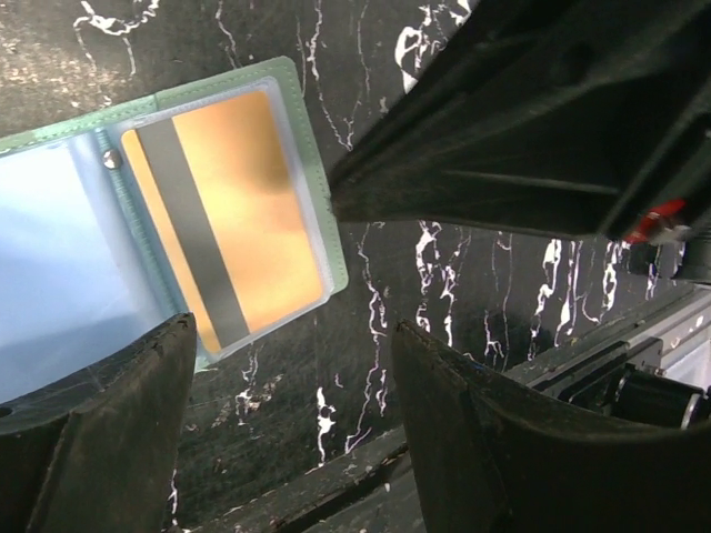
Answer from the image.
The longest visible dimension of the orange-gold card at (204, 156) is 86 mm.
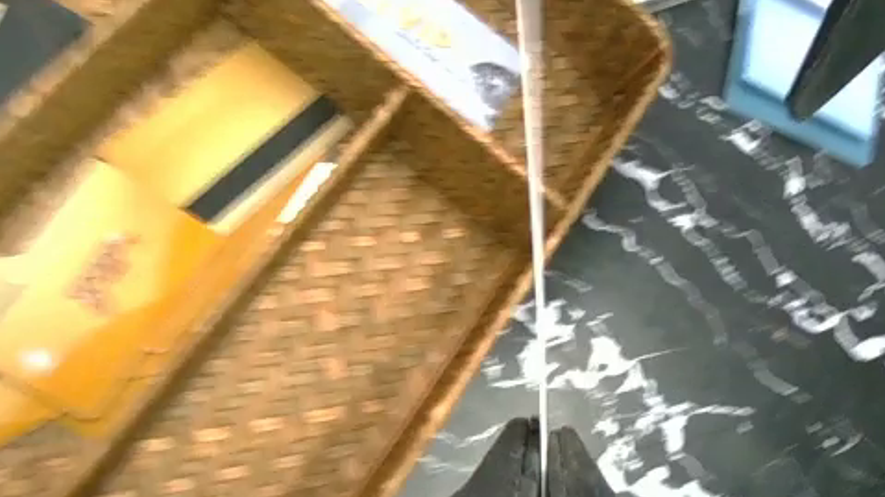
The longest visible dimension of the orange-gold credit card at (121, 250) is 78 mm.
